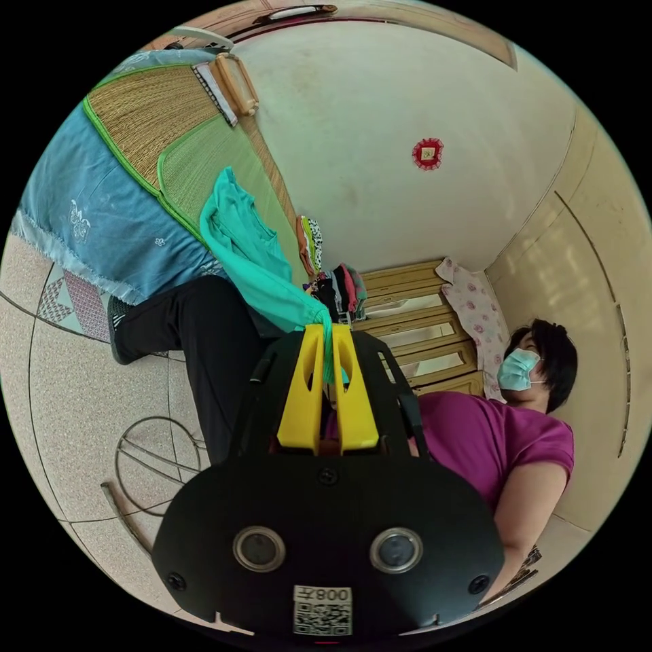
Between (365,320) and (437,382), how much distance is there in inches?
46.06

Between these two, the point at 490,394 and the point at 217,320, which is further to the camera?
the point at 490,394

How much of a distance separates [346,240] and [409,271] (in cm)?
104.1

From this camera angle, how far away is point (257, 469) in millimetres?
47

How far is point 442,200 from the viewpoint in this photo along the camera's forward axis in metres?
1.418

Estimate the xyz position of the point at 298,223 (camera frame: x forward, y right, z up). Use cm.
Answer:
(144.8, -24.5, 90.5)

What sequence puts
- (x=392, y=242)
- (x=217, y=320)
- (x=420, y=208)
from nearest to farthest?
(x=217, y=320) < (x=420, y=208) < (x=392, y=242)

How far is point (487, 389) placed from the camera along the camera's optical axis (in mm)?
1742

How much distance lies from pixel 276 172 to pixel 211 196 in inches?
38.45

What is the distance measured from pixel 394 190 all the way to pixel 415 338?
165.2 centimetres

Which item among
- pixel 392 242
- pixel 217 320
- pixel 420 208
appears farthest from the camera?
pixel 392 242

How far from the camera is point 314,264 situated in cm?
153.2

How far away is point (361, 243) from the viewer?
200.0 cm

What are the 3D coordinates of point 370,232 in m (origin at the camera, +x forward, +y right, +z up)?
(1.849, 0.457, 1.045)

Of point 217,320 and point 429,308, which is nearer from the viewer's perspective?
point 217,320

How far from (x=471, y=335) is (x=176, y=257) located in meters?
2.571

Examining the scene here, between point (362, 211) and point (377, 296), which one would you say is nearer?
point (362, 211)

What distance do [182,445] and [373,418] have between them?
111.7cm

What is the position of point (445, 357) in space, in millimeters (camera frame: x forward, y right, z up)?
(2042, 1436, -326)

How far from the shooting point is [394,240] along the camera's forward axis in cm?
197.8

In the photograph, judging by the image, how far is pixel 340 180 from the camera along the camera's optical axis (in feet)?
4.072

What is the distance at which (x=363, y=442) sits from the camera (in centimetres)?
6.1

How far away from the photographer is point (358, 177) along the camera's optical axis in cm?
122.2
